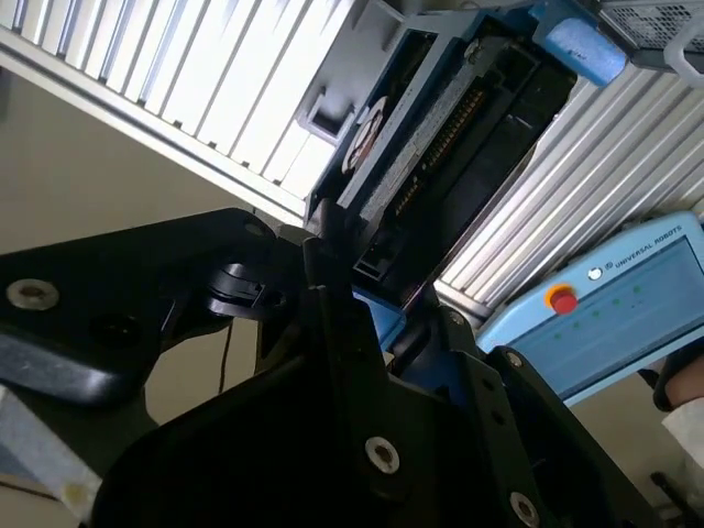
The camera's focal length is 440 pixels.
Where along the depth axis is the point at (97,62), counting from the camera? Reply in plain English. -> In this image, the depth of the point at (97,62) is roughly 429 millimetres.
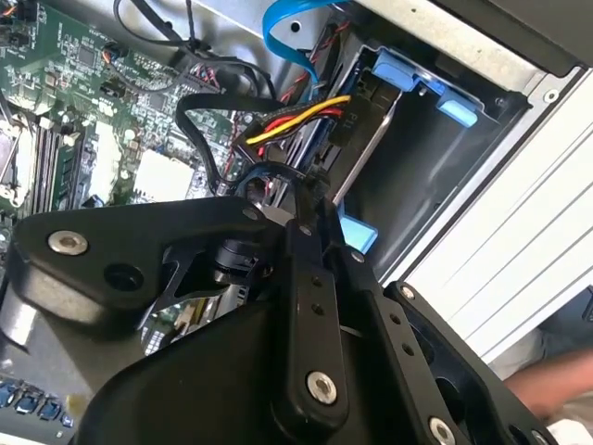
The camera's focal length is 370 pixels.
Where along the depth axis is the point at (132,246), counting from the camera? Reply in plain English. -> In this image, the depth of the point at (132,246) is roughly 79 millimetres.
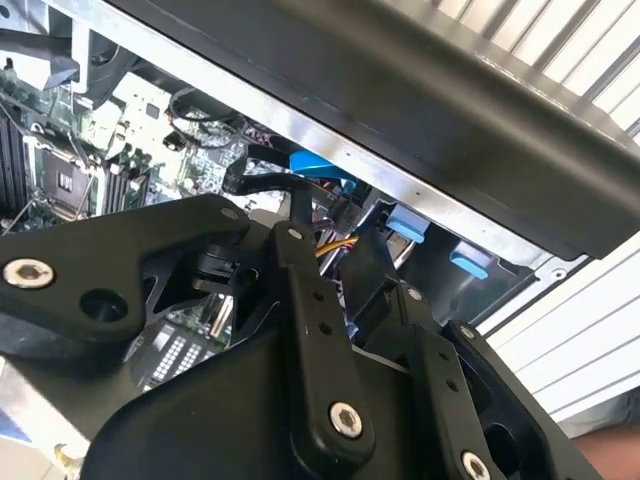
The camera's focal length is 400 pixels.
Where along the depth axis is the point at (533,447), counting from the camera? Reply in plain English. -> In this image, the depth of the point at (533,447) is roughly 85 millimetres.
